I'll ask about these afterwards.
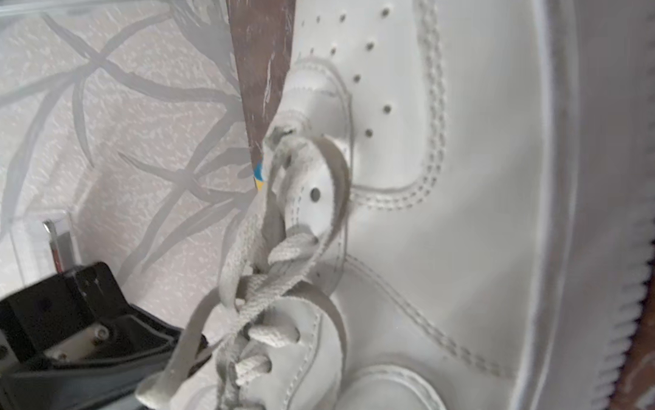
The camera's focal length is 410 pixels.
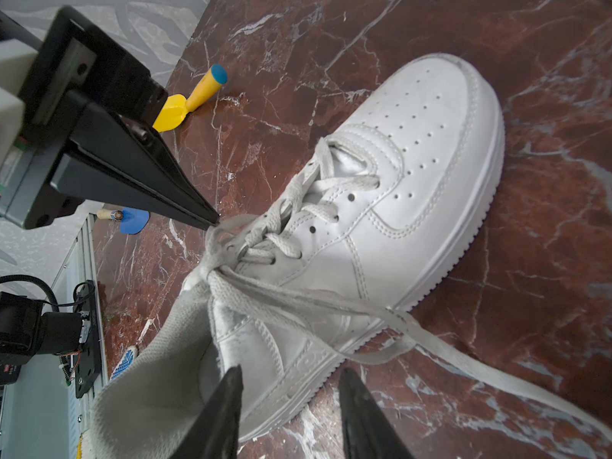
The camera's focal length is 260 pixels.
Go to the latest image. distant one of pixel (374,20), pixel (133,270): pixel (133,270)
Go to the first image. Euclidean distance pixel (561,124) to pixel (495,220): 0.022 meters
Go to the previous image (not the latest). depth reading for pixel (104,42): 0.685 meters
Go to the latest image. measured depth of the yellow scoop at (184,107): 0.421 meters
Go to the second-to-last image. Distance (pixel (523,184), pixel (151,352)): 0.132 meters
